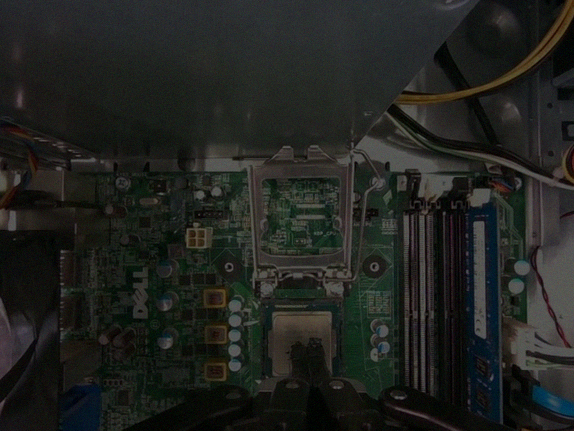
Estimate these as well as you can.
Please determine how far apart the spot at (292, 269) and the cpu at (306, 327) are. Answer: approx. 30 millimetres
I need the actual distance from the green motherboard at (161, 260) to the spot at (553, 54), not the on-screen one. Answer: approx. 238 millimetres
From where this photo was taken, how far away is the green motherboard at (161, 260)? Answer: approx. 185 millimetres
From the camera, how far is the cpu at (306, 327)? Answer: approx. 178 millimetres
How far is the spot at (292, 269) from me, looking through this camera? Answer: approx. 178 millimetres
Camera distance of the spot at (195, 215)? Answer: approx. 178 millimetres
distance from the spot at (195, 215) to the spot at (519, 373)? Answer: approx. 175 millimetres
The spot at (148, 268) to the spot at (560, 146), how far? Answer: approx. 231 millimetres
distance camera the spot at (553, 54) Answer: approx. 191 millimetres
